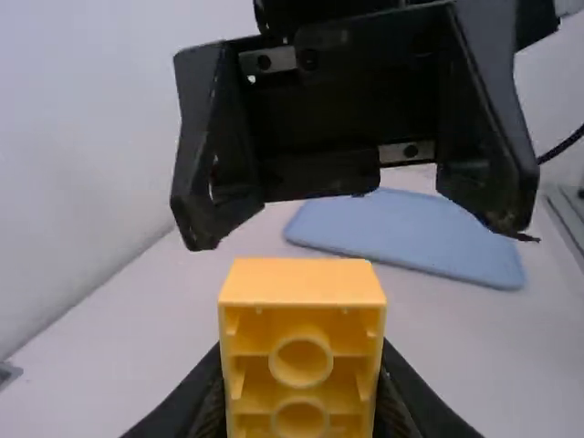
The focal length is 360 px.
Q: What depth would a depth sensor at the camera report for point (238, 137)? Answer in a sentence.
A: From where the picture was taken, point (238, 137) is about 13.2cm away.
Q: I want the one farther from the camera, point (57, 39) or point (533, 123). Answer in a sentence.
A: Of point (57, 39) and point (533, 123), the more distant from the viewpoint is point (533, 123).
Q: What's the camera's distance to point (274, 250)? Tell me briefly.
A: In camera coordinates, point (274, 250) has a depth of 59.6cm.
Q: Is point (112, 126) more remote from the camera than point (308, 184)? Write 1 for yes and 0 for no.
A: 1
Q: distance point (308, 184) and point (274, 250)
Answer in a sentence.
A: A straight line from point (308, 184) to point (274, 250) would be 44.7cm long.
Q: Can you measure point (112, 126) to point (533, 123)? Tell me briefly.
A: Measured in 3D, the distance from point (112, 126) to point (533, 123) is 86.4cm.
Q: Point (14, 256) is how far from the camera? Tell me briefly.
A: The distance between the lens and point (14, 256) is 39.7cm.
